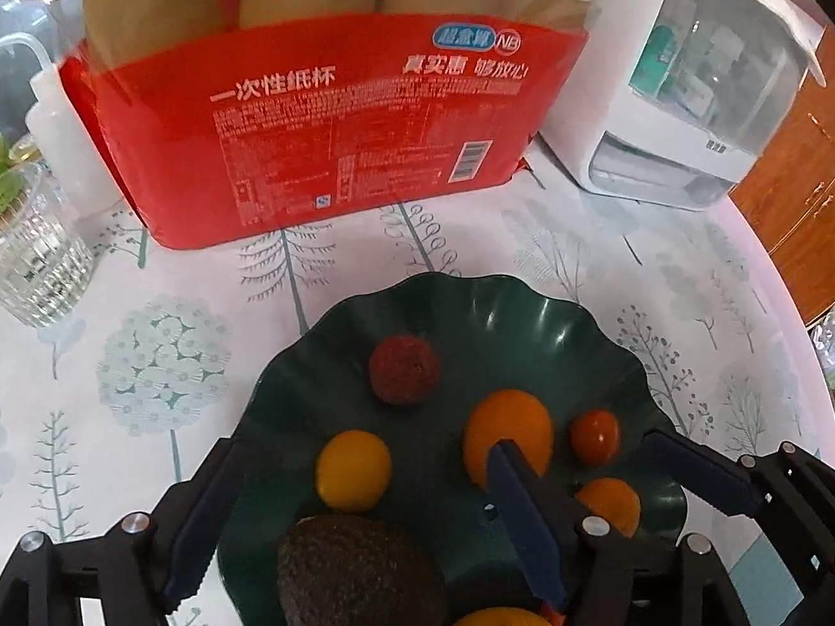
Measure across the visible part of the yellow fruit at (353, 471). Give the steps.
True size ≈ 3.1 cm
Edge pixels: (315, 471), (391, 471)
Size in pixels = 391 - 315 = 76 px
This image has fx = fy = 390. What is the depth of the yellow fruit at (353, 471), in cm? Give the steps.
Distance = focal length * true size / size in pixels = 390 * 3.1 / 76 = 15.9 cm
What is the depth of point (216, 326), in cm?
21.4
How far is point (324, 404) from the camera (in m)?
0.183
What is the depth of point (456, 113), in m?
0.188
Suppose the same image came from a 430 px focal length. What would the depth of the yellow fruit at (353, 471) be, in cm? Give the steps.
Distance = focal length * true size / size in pixels = 430 * 3.1 / 76 = 17.5 cm
